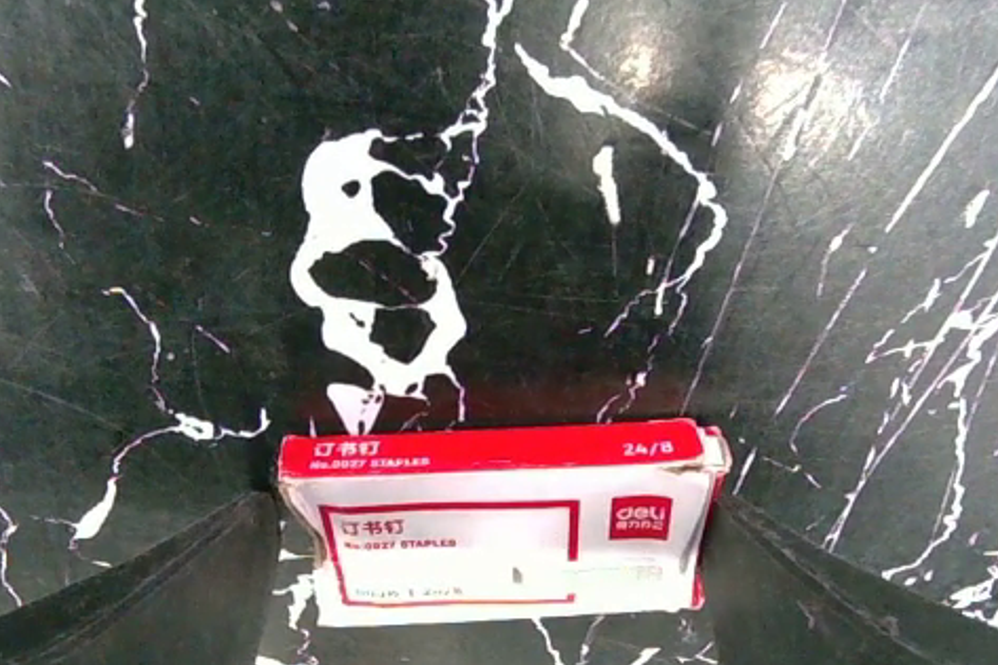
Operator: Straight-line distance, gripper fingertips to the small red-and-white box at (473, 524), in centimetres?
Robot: 1.1 centimeters, roughly.
